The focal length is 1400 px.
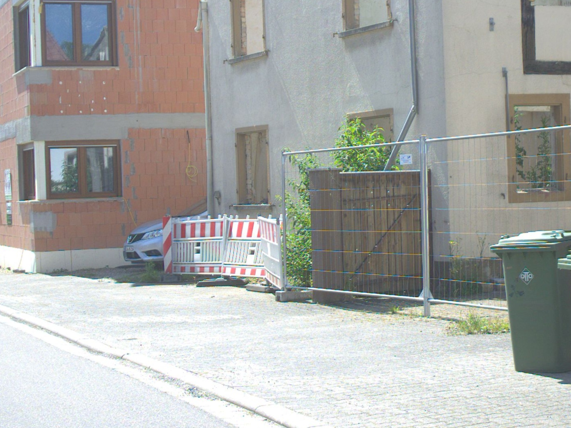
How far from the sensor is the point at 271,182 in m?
25.9

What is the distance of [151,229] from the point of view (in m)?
27.0

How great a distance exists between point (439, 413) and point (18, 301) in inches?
531

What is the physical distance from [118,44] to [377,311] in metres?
18.2

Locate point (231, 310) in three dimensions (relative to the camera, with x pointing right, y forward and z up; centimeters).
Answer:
(-70, 1831, -124)

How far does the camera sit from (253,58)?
24435 mm

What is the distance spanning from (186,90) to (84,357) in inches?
647

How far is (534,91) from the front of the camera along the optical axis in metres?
18.9

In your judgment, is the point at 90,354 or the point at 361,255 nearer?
the point at 90,354

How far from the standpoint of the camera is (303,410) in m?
9.74

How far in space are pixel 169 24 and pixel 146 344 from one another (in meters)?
15.7

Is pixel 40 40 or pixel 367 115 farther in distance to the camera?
pixel 40 40

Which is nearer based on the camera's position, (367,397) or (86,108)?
(367,397)

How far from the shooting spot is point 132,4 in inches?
1156

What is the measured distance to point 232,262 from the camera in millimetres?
23087

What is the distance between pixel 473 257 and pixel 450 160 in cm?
132

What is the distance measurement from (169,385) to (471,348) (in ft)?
9.61

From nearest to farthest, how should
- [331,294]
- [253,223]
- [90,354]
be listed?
[90,354]
[331,294]
[253,223]

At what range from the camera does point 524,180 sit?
18859 mm

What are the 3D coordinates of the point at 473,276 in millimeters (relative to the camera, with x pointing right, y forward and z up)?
(2456, 18300, -808)

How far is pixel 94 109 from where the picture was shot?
2911 cm

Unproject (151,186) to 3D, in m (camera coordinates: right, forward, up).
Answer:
(-2.83, 29.50, 0.58)

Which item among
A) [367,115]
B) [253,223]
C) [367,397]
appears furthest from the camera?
[253,223]
